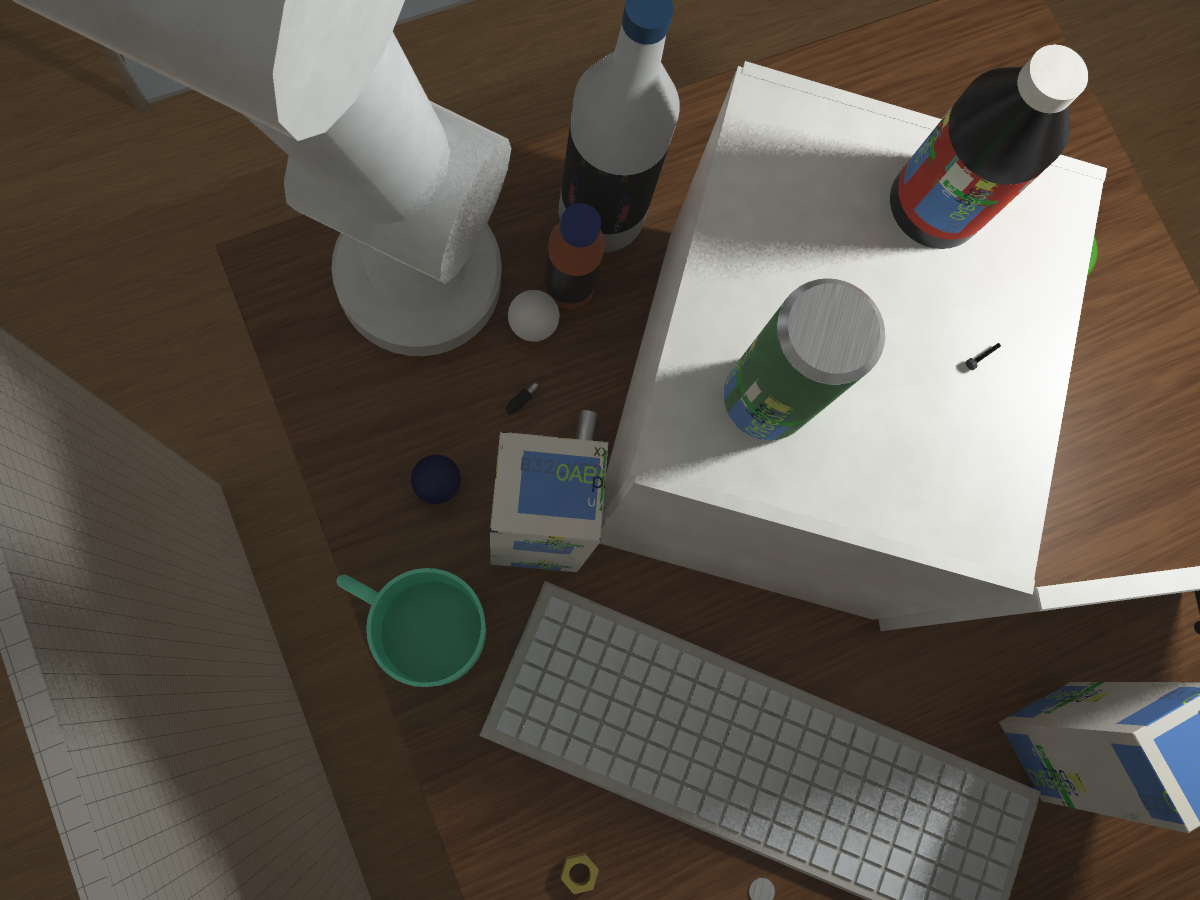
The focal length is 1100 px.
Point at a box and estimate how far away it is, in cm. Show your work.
Position in the image: (547, 501)
Endpoints: (493, 497), (602, 508)
Apparent size = sqrt((602 - 493)^2 + (508 - 497)^2) = 110 px
Real size ≈ 7.0 cm
Distance from the camera = focal length * real size / apparent size = 1100 * 7.0 / 110 = 70.0 cm
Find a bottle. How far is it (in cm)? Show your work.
Position in the image: (574, 256)
Endpoints: (548, 249), (600, 262)
Apparent size = sqrt((600 - 548)^2 + (262 - 249)^2) = 54 px
Real size ≈ 4.1 cm
Distance from the camera = focal length * real size / apparent size = 1100 * 4.1 / 54 = 83.5 cm
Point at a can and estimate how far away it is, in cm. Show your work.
Position in the image: (804, 358)
Endpoints: (766, 324), (838, 396)
Apparent size = sqrt((838 - 766)^2 + (396 - 324)^2) = 102 px
Real size ≈ 5.0 cm
Distance from the camera = focal length * real size / apparent size = 1100 * 5.0 / 102 = 53.9 cm
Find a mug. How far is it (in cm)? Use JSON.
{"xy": [423, 626], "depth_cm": 87.3}
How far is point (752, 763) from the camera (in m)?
0.86
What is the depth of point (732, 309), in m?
0.66
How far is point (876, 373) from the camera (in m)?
0.66
